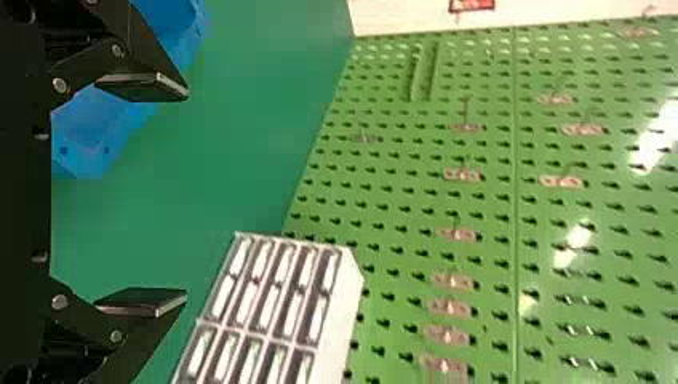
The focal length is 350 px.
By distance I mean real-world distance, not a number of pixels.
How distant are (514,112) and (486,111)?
0.204 ft

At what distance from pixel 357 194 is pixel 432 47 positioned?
0.570 meters

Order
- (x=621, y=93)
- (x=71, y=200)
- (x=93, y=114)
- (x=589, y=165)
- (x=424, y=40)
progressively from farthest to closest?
(x=424, y=40) > (x=621, y=93) > (x=589, y=165) > (x=71, y=200) > (x=93, y=114)

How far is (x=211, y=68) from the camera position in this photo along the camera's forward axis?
54.4 centimetres

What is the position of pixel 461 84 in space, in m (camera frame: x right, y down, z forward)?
(0.328, -0.303, 0.937)

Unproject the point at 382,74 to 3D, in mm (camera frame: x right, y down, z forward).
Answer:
(127, -362, 1033)

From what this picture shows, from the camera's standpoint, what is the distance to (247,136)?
2.120 feet

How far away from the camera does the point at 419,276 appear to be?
679 millimetres

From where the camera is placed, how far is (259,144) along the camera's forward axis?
0.690m

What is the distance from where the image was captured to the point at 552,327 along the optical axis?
0.569 meters

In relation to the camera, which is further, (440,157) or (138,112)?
(440,157)

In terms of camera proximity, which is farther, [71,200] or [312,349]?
[312,349]

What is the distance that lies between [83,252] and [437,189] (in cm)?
63.7

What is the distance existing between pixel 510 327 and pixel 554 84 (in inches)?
24.74

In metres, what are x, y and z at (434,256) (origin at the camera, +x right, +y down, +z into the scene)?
(0.185, 0.122, 0.683)

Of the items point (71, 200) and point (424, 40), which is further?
point (424, 40)

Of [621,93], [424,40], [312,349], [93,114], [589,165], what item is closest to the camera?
[93,114]

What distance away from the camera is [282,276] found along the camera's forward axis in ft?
1.850

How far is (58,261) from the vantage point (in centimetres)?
36.2

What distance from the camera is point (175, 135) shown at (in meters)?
0.490

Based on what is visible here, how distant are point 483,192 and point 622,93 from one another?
42.6 centimetres

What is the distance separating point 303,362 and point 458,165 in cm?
54.0

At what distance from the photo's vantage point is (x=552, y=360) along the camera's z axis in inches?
21.40
